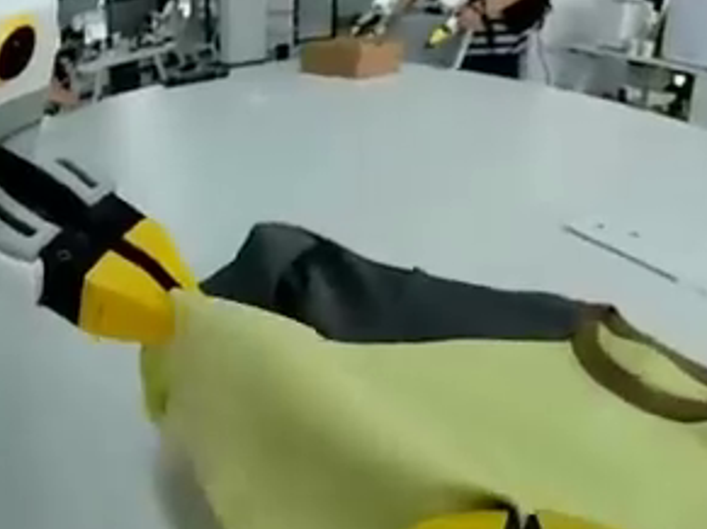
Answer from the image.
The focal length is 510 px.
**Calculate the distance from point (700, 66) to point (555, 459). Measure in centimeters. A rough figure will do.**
239

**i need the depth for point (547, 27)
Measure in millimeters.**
2517

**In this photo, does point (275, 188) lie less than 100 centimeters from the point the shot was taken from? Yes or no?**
Yes.

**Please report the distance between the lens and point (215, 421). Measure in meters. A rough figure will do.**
0.16

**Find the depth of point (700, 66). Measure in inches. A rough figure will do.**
72

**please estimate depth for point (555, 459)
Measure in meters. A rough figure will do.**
0.22

